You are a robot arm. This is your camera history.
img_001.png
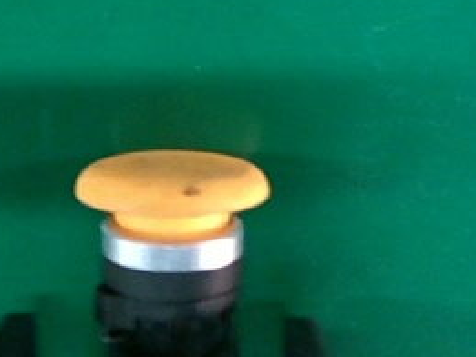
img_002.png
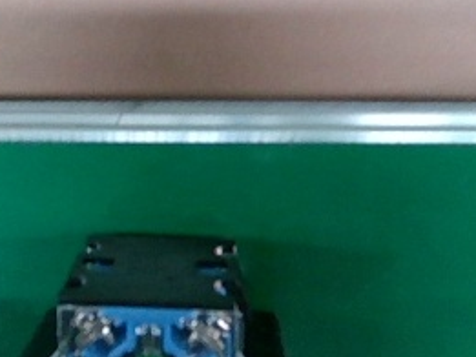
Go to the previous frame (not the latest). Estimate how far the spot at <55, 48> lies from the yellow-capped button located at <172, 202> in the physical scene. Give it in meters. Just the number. 0.048
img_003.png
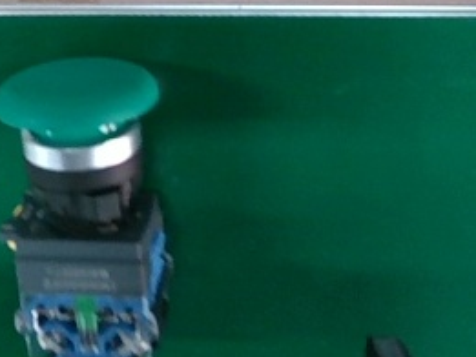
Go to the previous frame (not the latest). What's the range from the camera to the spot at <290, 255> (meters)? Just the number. 0.156
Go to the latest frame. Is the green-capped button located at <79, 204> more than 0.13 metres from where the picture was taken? yep
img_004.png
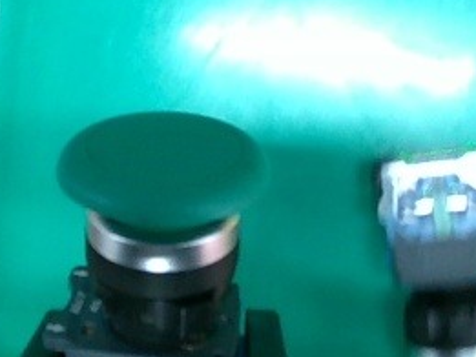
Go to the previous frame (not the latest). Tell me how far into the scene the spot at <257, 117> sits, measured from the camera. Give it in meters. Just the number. 0.185
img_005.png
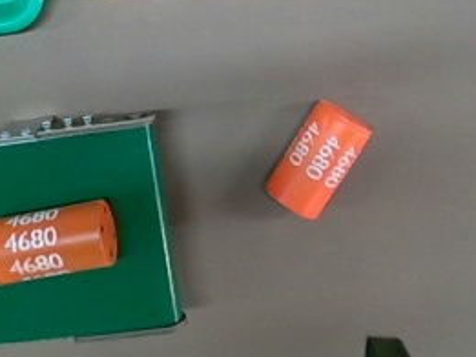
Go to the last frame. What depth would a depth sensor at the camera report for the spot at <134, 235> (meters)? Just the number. 0.509
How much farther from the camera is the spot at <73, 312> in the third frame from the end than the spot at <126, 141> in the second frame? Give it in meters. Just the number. 0.025
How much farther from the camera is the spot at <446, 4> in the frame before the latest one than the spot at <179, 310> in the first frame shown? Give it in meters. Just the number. 0.103
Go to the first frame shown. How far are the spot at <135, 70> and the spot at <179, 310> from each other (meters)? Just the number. 0.053
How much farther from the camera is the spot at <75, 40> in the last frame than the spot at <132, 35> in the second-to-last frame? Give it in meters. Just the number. 0.282
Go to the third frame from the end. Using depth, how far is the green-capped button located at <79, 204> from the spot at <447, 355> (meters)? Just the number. 0.111
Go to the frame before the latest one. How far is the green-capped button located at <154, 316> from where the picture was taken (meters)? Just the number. 0.130
